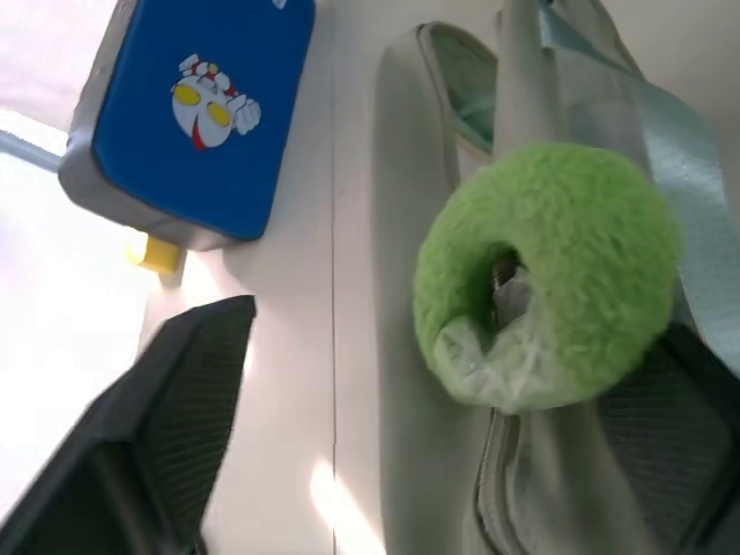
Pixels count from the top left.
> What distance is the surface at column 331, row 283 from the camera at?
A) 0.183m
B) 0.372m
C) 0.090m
B
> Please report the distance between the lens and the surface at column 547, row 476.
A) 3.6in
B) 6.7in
A
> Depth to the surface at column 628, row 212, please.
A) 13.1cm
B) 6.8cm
B
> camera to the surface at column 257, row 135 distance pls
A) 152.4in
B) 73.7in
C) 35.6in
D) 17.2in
D
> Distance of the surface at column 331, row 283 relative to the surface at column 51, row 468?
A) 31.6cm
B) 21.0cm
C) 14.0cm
A
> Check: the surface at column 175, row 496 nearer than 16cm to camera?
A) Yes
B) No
A
